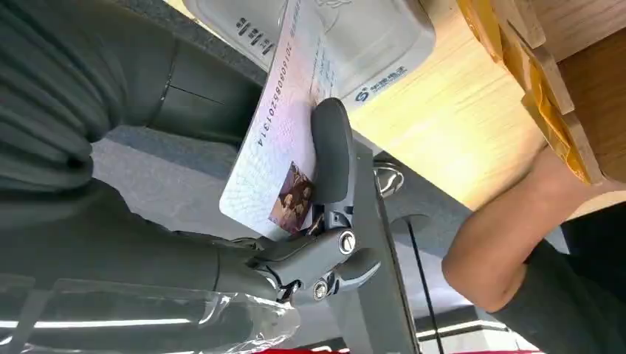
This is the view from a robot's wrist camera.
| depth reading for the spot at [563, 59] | 13.3 centimetres |
